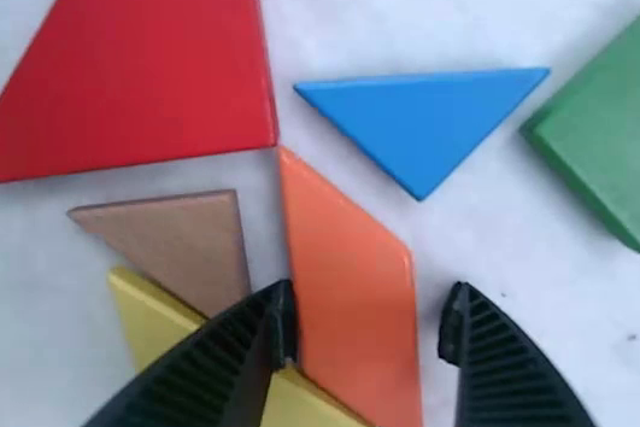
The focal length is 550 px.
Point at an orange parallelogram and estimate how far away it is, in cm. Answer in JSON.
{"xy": [348, 262], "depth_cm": 11.8}
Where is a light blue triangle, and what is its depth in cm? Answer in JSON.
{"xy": [421, 123], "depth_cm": 10.6}
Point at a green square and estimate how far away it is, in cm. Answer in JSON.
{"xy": [632, 123], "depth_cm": 10.2}
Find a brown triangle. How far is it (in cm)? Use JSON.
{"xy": [180, 245], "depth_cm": 11.6}
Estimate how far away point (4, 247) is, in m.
0.13
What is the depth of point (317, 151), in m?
0.12
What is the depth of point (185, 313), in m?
0.12
